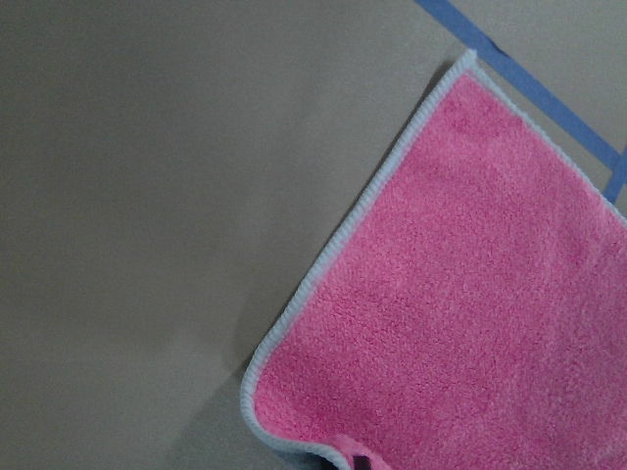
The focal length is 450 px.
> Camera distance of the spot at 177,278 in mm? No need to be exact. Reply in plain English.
The estimated depth of the spot at 177,278 from the camera is 174 mm.
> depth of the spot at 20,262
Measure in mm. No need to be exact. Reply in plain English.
Seen from the camera, the spot at 20,262 lies at a depth of 158 mm.
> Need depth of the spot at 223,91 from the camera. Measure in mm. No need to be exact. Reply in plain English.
The depth of the spot at 223,91 is 173 mm.
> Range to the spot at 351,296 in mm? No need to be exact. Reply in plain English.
The spot at 351,296 sits 191 mm from the camera.
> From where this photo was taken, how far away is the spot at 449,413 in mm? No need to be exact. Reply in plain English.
The estimated depth of the spot at 449,413 from the camera is 209 mm.
